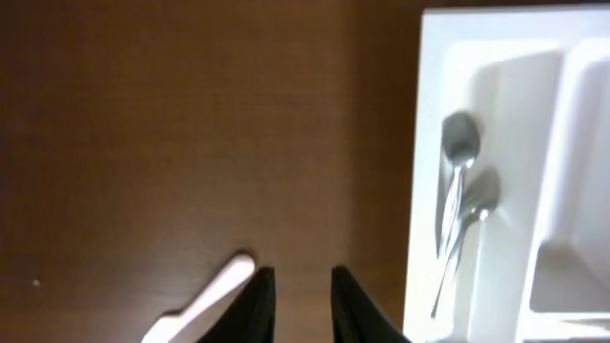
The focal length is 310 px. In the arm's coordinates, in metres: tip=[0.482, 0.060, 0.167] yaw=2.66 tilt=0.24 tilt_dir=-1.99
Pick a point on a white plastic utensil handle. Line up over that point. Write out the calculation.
White plastic utensil handle: at (238, 271)
Going straight down, the gripper lands at: (308, 169)
Gap right in the picture ≈ -0.064 m
Gap up in the picture ≈ -0.096 m
Picture right, in the arm's axes = (cos(yaw), sin(yaw)) = (cos(2.66), sin(2.66)) = (-0.886, 0.463)
Picture up, in the arm's axes = (-sin(yaw), cos(yaw)) = (-0.463, -0.886)
Move = gap right × picture right + gap up × picture up = -0.064 × (-0.886, 0.463) + (-0.096) × (-0.463, -0.886) = (0.101, 0.055) m
New position = tip + move = (0.482, 0.060) + (0.101, 0.055) = (0.583, 0.115) m
Distance to move = √(0.101² + 0.055²) = 0.115 m
Lined up before the move (within 0.02 m)? 0.115 ≥ 0.02, so no
